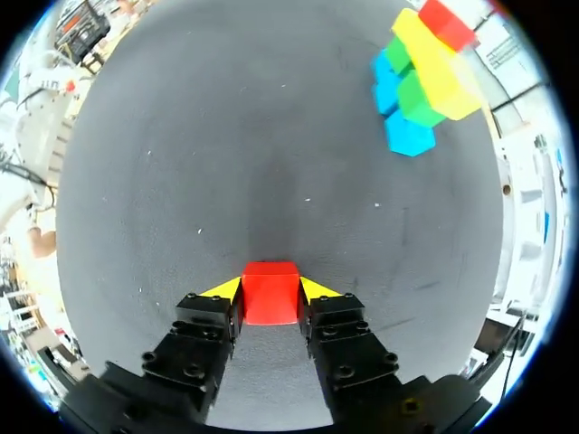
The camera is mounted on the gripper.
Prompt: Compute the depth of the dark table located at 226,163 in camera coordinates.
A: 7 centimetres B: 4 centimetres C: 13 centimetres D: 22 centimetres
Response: C

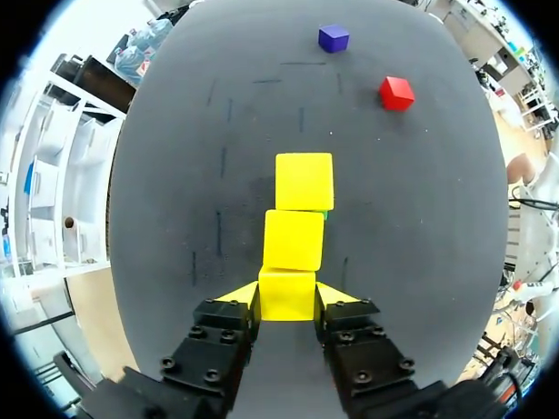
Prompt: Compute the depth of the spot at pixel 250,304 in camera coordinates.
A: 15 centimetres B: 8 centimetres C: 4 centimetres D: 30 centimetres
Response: B

